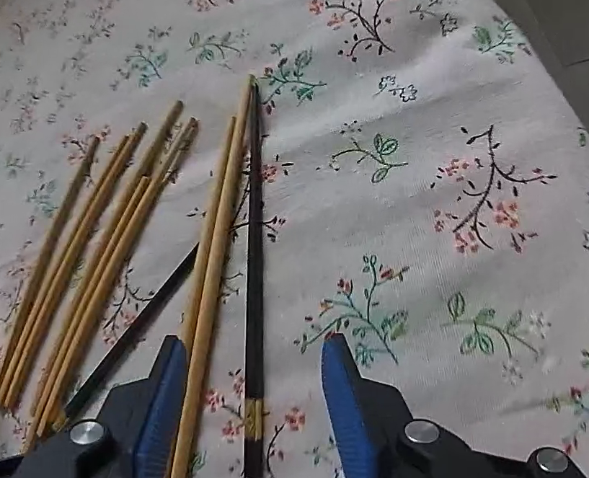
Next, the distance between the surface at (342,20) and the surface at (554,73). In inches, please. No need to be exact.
15 inches.
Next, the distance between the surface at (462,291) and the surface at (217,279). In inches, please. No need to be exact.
5 inches.
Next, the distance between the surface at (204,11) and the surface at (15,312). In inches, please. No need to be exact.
10 inches.
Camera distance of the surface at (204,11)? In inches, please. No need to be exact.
10 inches.
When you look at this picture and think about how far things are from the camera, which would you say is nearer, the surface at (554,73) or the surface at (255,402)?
The surface at (255,402).
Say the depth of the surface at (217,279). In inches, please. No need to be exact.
9 inches.
